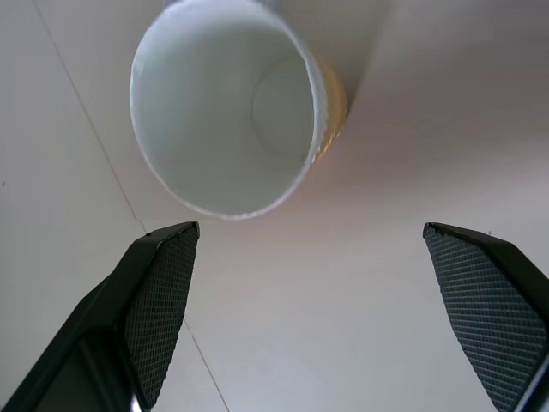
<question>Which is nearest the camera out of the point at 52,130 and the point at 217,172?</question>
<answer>the point at 217,172</answer>
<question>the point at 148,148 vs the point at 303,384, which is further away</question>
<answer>the point at 303,384</answer>
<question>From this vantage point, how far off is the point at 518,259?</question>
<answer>7.2 cm</answer>
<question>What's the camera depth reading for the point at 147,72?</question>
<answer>12.3 cm</answer>
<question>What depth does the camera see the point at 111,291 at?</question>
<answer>6.3 cm</answer>
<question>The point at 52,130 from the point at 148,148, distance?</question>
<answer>20.5 cm</answer>
